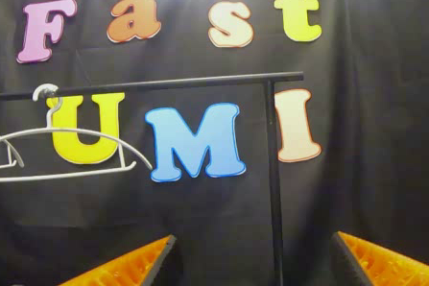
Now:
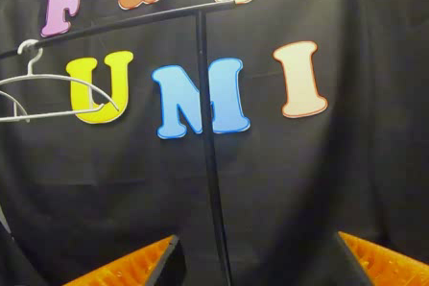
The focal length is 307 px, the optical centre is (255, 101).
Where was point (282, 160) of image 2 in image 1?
[277, 203]
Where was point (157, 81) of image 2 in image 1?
[151, 123]
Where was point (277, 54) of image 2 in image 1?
[274, 101]
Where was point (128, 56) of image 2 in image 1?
[119, 94]
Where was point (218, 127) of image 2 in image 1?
[213, 171]
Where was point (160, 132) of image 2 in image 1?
[154, 176]
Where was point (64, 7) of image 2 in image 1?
[45, 31]
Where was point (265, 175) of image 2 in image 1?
[261, 216]
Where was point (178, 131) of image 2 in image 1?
[172, 174]
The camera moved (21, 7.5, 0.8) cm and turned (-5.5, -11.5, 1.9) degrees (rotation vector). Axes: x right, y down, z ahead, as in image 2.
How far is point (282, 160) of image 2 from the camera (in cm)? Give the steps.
Same point in image 1: (277, 203)
Lens distortion: too large to triangulate
Depth ≈ 104.7 cm
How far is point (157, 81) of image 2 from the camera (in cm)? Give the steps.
Same point in image 1: (151, 123)
Lens distortion: too large to triangulate
Depth ≈ 112.0 cm
